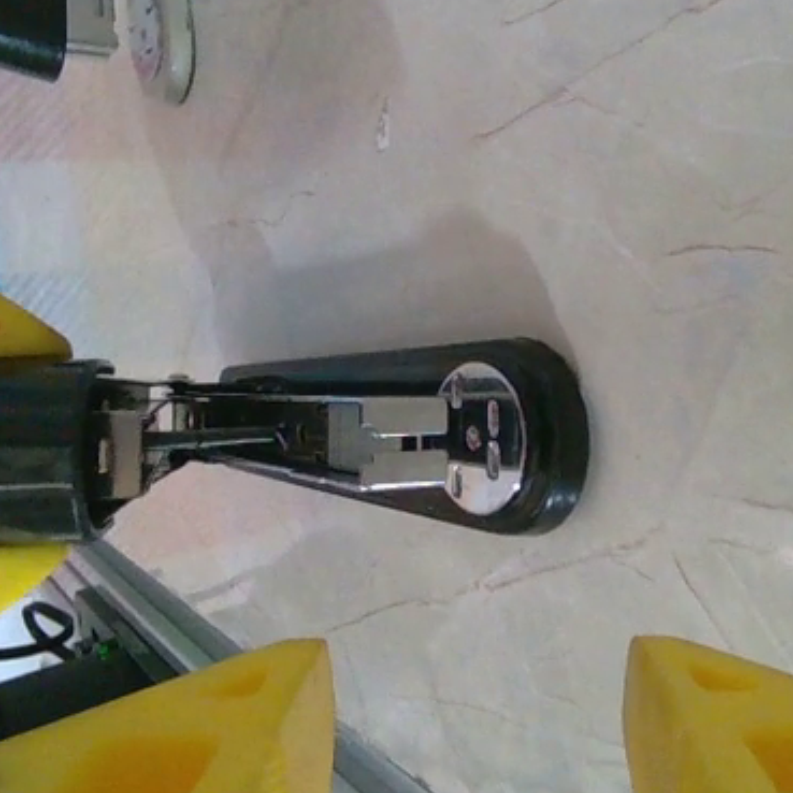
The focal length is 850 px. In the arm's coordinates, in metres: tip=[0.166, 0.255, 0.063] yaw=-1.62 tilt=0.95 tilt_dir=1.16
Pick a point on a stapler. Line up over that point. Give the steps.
Stapler: pixel (430, 433)
Going straight down, the gripper lands at: (762, 559)
Error right in the image ~ -0.065 m
Error up in the image ~ 0.010 m
Image right, in the arm's axes = (cos(yaw), sin(yaw)) = (cos(-1.62), sin(-1.62)) = (-0.049, -0.999)
Image up, in the arm's axes = (-sin(yaw), cos(yaw)) = (0.999, -0.049)
Move = error right * image right + error up * image up = -0.065 * (-0.049, -0.999) + 0.010 * (0.999, -0.049) = (0.013, 0.064) m
Goal = tip + move = (0.166, 0.255) + (0.013, 0.064) = (0.179, 0.319) m
Distance to move = sqrt(0.013**2 + 0.064**2) = 0.065 m
Lined up already (within 0.02 m)? 0.065 >= 0.02, so no
